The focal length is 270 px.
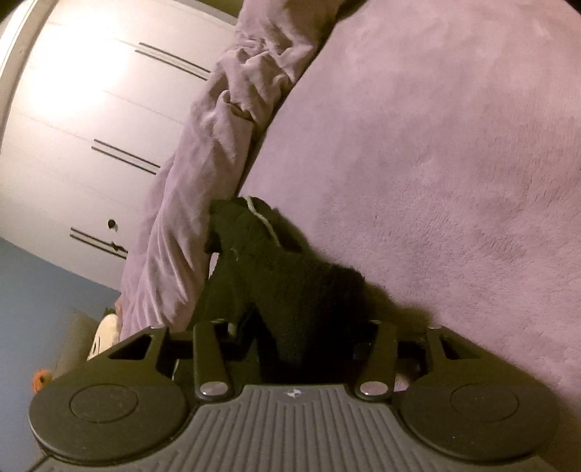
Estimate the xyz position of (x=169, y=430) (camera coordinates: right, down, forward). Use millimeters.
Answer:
(-24, 36, 40)

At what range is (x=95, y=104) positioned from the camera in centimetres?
140.0

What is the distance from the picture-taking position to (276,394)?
0.055 metres

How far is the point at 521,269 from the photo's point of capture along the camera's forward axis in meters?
0.073

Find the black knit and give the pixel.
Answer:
(290, 283)

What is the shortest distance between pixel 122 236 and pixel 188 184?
1.942 m

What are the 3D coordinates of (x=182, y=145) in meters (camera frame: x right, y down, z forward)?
(-0.214, -0.191, 0.462)

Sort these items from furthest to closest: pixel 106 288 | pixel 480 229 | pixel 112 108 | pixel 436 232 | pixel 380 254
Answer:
1. pixel 106 288
2. pixel 112 108
3. pixel 380 254
4. pixel 436 232
5. pixel 480 229

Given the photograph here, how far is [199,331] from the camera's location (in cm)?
8.3

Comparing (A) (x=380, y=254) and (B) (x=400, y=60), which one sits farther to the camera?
(B) (x=400, y=60)

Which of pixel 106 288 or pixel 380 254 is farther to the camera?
pixel 106 288

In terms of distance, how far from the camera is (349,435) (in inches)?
1.66

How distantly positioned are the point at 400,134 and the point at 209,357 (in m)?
0.164

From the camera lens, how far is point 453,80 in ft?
0.405

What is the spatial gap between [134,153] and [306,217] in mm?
2004

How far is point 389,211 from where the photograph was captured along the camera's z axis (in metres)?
0.147

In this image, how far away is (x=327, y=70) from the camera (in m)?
0.302

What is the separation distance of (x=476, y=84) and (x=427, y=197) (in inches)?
3.08
